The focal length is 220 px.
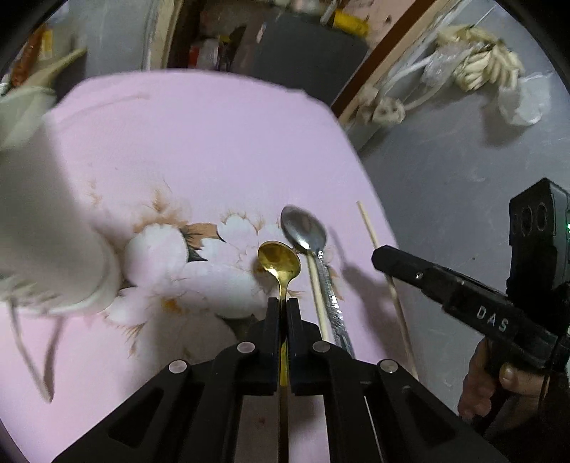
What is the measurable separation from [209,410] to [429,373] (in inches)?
30.78

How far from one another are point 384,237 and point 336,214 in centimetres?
7.6

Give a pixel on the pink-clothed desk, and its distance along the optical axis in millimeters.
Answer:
(214, 142), 196 millimeters

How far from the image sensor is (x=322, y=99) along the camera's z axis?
3.191 feet

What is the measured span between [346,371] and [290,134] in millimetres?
267

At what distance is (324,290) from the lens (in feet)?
0.586

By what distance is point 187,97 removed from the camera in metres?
0.202

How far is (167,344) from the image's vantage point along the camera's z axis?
0.113 metres

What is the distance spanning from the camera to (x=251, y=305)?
0.148m

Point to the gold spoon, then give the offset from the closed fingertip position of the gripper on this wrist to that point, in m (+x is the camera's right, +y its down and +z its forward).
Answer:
(279,262), offset (-0.001, -0.026, 0.002)

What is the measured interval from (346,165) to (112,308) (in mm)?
307

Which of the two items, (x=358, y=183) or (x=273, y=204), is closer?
(x=273, y=204)

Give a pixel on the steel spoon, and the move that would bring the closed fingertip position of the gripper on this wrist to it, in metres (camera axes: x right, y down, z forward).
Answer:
[305,232], offset (0.020, -0.049, 0.058)

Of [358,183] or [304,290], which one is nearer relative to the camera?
[304,290]

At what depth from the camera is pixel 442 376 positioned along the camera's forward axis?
1.520 feet

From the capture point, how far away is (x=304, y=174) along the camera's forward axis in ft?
0.760

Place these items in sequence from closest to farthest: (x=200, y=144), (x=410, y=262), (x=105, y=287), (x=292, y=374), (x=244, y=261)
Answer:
(x=292, y=374), (x=105, y=287), (x=410, y=262), (x=244, y=261), (x=200, y=144)

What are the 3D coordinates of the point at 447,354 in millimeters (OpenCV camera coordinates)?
(507, 327, 469)

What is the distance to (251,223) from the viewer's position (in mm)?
179

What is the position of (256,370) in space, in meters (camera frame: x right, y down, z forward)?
(-0.009, 0.044, 0.071)
